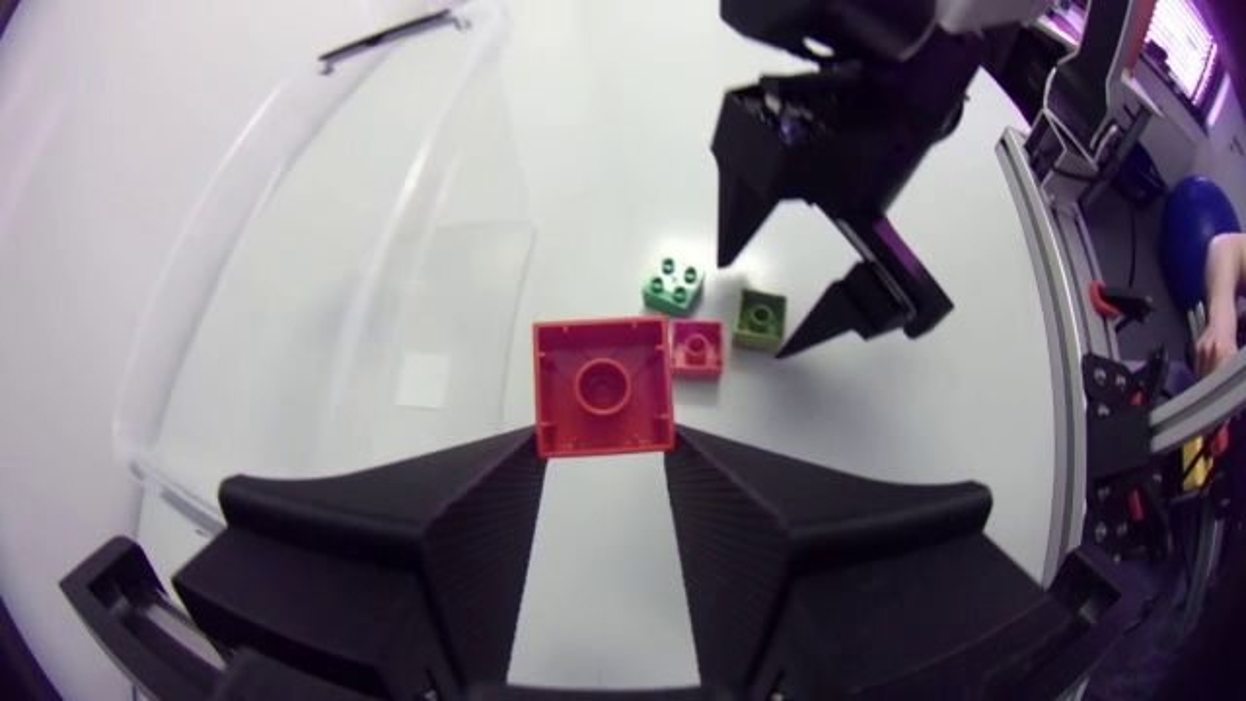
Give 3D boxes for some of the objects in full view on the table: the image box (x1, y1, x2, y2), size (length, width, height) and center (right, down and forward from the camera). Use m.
green toy block: [642, 257, 705, 317], [0.034, 0.033, 0.022], [0.034, -0.038, 0.289] m

